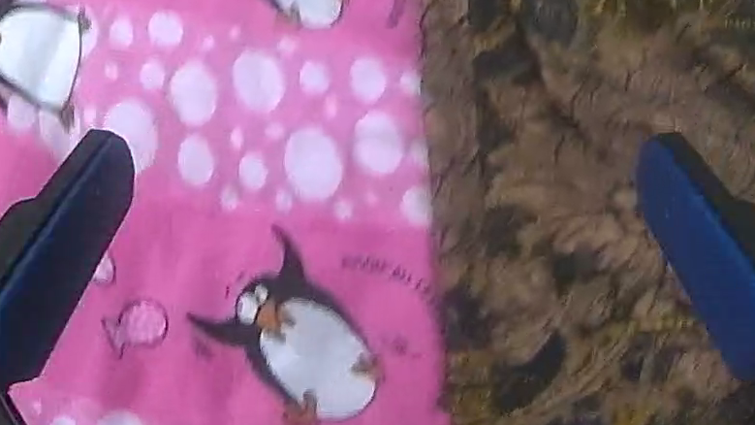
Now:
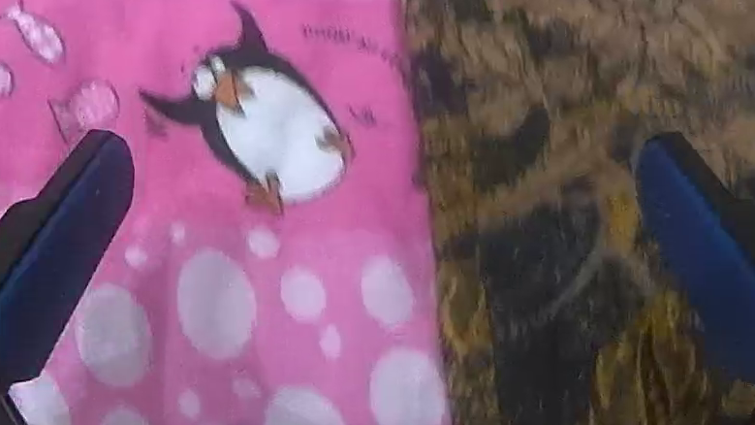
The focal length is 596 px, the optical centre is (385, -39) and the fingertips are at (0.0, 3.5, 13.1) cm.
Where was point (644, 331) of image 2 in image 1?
out of view
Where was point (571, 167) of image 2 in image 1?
[583, 387]
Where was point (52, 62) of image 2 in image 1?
[104, 281]
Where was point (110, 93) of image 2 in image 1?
[160, 314]
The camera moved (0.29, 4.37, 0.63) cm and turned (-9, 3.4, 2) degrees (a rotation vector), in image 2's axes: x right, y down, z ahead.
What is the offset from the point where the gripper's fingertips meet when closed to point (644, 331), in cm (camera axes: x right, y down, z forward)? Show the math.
Match in image 1: out of view, so can't triangulate
Depth by eye ≈ 11.5 cm
Right of the camera ≈ 6.3 cm
Down from the camera ≈ 9.0 cm
Offset = (right, down, depth) - fingertips = (6.3, 9.0, 11.5) - (0.0, 3.5, 13.1) = (6.3, 5.5, -1.6) cm
Would the fingertips close on that exact spot? no
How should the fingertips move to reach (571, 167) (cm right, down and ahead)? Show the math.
Match in image 1: (583, 387)
Lens distortion: too large to triangulate
Depth by eye ≈ 14.7 cm
Right of the camera ≈ 5.0 cm
Down from the camera ≈ 5.5 cm
Offset = (right, down, depth) - fingertips = (5.0, 5.5, 14.7) - (0.0, 3.5, 13.1) = (5.0, 2.0, 1.6) cm
Would the fingertips close on that exact spot? no
